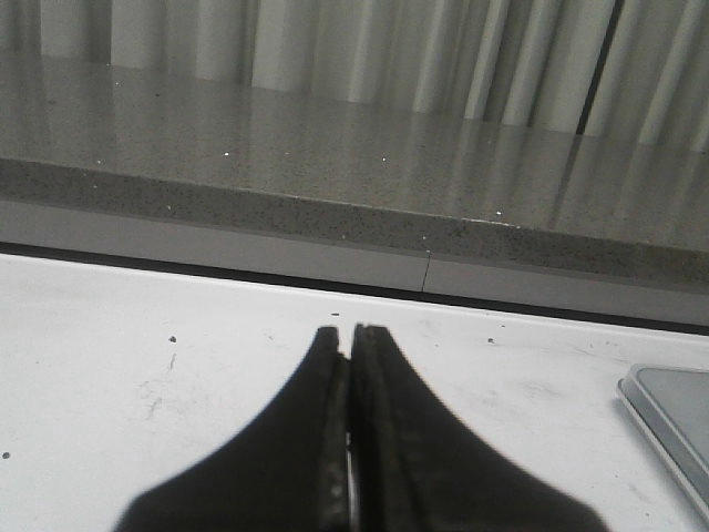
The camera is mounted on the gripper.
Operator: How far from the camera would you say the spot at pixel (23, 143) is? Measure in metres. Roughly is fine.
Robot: 0.54
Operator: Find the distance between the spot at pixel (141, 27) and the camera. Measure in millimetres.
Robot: 1063
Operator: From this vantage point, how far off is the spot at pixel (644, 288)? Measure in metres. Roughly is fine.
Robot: 0.55
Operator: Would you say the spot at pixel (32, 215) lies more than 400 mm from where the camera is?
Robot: Yes
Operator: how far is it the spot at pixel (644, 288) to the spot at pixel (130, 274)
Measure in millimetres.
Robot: 507
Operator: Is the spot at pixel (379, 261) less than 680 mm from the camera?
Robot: Yes
